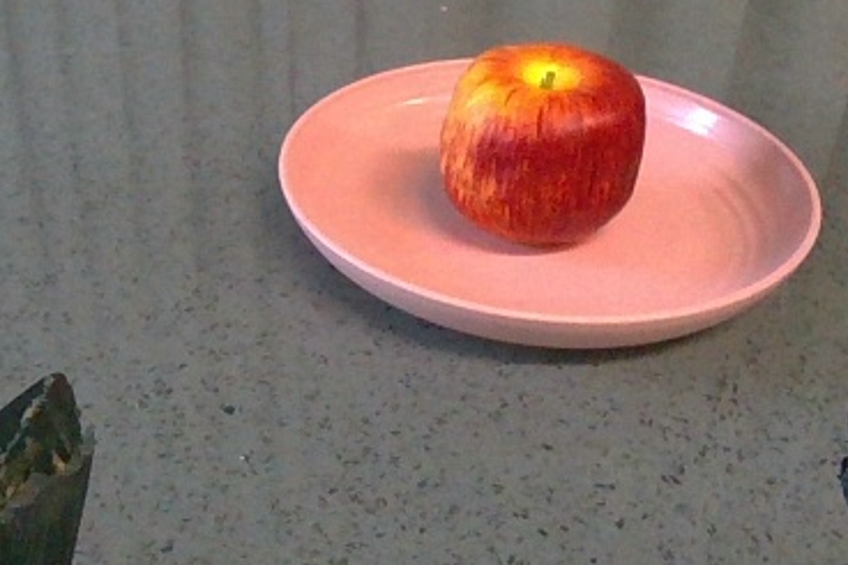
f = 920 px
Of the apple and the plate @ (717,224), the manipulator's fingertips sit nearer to the apple.
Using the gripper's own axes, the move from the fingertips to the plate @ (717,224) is 12.3 cm right, 11.2 cm down and 21.3 cm forward.
